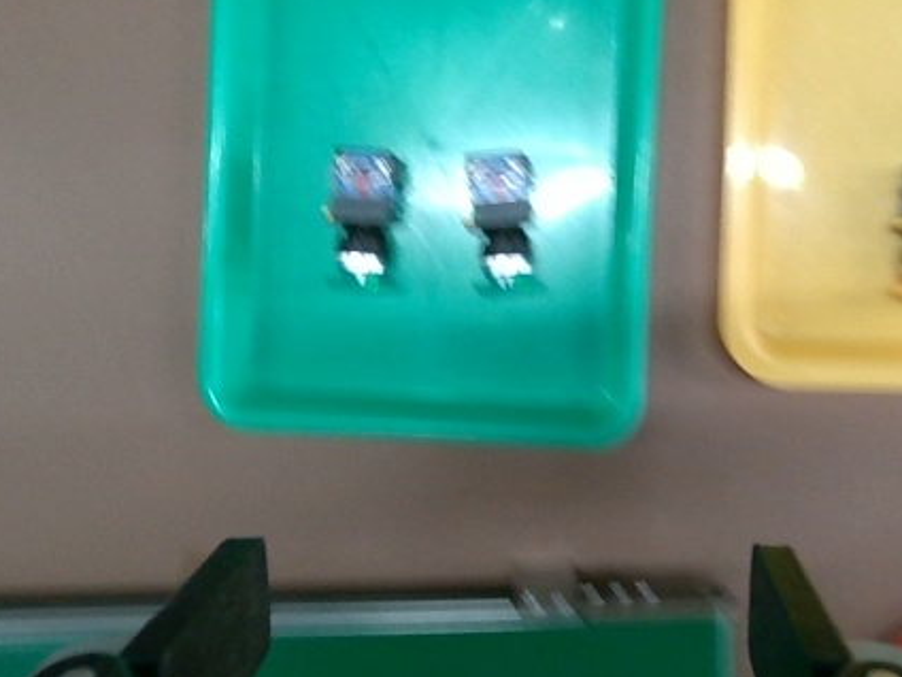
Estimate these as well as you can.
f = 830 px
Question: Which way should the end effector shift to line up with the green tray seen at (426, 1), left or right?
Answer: left

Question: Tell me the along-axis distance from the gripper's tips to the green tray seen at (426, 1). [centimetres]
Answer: 34.3 cm

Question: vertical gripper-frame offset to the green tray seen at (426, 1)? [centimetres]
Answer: 17.7 cm up

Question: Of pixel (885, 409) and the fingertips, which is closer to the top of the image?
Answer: pixel (885, 409)

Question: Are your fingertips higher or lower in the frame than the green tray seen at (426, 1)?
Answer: lower

